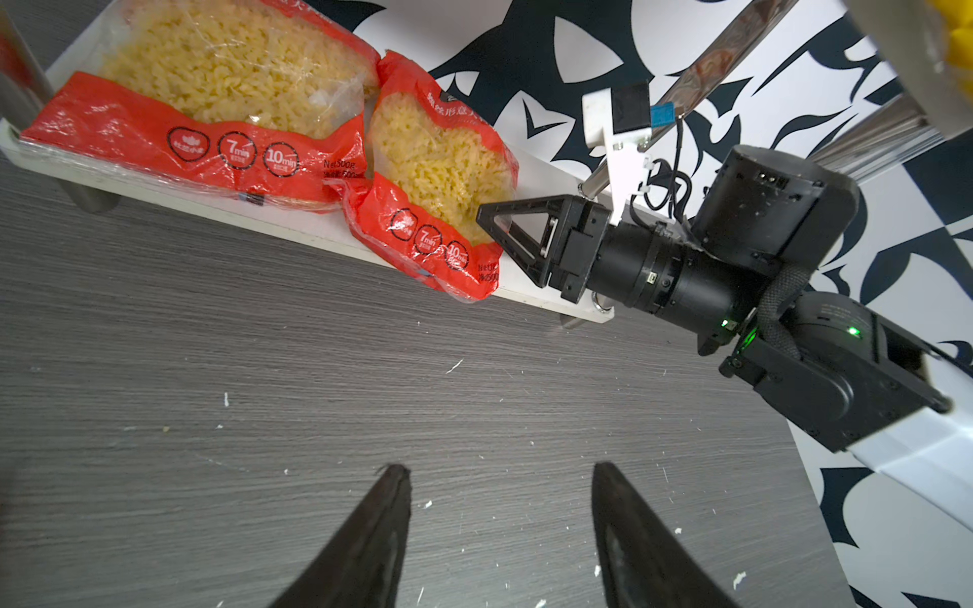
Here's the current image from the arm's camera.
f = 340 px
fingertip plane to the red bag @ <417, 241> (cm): 18.2
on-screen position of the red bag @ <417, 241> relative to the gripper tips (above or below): above
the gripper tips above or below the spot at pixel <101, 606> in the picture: above
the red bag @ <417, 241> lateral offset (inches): left: 2.3
